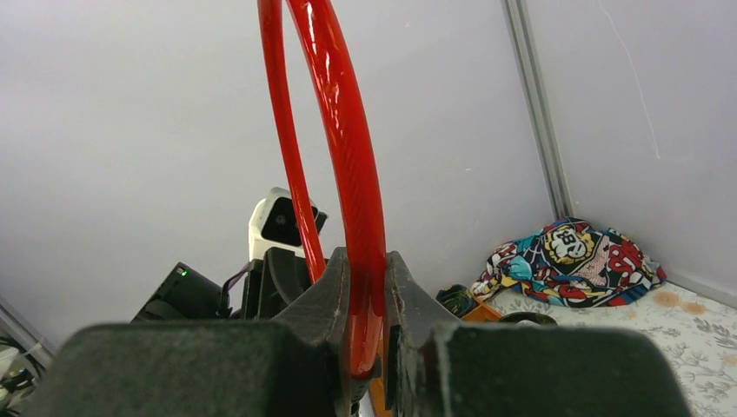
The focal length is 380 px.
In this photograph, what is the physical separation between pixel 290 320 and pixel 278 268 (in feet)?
0.672

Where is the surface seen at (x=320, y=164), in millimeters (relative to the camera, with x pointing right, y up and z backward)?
(-94, 87, -683)

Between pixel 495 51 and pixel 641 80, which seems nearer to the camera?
pixel 641 80

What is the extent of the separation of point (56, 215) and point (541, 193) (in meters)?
0.931

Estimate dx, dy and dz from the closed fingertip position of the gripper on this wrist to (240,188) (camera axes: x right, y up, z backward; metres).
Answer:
(-0.227, 0.061, -0.499)

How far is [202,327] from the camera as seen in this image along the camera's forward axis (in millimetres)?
35

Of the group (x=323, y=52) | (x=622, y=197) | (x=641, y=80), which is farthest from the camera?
(x=622, y=197)

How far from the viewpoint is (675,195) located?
0.616 metres

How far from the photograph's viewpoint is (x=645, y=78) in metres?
0.570

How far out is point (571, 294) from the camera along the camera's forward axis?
70.1 centimetres

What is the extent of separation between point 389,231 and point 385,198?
0.071 metres

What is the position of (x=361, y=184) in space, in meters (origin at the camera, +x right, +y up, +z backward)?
(-0.003, 0.008, -0.111)

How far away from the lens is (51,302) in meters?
0.600

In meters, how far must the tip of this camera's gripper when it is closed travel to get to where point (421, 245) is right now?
0.663

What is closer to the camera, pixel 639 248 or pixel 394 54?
pixel 394 54

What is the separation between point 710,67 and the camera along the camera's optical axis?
491 mm

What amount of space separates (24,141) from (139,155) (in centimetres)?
14.4

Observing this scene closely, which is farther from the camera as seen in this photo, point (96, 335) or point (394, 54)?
point (394, 54)

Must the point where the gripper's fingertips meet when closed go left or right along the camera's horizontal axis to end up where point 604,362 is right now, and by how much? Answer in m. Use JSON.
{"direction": "right", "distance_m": 0.021}

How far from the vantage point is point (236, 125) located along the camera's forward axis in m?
0.619

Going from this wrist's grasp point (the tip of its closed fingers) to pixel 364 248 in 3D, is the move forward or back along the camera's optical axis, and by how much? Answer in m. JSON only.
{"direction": "back", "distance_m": 0.031}

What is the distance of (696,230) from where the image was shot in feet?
2.017

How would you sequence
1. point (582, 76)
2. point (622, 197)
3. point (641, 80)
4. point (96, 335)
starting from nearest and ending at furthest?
point (96, 335)
point (641, 80)
point (582, 76)
point (622, 197)

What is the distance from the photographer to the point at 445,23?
2.255ft

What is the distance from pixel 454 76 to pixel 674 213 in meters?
0.453

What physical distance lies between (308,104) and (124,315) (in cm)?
48.3

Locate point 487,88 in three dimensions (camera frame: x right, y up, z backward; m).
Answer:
(0.231, 0.250, -0.752)
